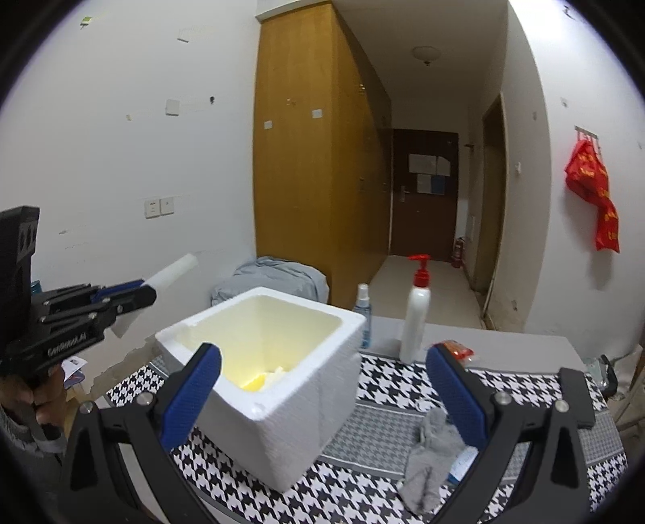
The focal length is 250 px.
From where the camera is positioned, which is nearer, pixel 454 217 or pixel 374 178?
pixel 374 178

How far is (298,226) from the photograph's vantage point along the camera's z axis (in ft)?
5.186

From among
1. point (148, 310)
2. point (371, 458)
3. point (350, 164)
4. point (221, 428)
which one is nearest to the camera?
point (221, 428)

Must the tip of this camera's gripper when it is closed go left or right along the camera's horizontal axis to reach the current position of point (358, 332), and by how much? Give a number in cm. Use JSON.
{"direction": "right", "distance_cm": 3.8}

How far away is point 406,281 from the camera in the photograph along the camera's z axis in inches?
111.95

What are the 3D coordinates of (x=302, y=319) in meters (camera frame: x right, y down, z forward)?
(-0.026, 0.058, 0.309)

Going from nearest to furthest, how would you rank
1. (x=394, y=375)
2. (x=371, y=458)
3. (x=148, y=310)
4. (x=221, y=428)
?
(x=221, y=428)
(x=371, y=458)
(x=394, y=375)
(x=148, y=310)

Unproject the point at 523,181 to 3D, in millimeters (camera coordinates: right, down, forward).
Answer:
(1348, -626, 1163)

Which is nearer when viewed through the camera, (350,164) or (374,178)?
(350,164)

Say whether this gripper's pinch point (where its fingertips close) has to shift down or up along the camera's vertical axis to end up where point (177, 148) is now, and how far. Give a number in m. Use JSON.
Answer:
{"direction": "up", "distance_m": 0.678}

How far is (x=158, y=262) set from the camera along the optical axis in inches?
40.28

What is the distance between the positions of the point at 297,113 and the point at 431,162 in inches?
106.44

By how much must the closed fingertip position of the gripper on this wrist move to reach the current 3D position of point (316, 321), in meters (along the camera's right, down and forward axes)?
(-0.009, 0.020, 0.168)

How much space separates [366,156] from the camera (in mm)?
2055

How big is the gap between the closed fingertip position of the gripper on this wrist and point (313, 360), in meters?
0.084

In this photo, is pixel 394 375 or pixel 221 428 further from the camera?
pixel 394 375

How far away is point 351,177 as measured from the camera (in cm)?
172.4

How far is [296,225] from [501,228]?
69.33 inches

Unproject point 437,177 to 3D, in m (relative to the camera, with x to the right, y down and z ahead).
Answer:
(1.741, -1.464, 3.253)

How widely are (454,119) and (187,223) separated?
379.3cm

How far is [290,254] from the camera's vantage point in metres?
1.674

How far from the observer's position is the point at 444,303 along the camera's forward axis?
2282mm

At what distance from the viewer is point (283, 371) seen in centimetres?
33.6

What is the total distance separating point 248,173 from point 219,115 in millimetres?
471

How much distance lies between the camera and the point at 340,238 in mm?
1671

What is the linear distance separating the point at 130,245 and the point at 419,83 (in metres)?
3.548

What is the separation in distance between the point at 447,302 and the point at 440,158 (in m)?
2.256
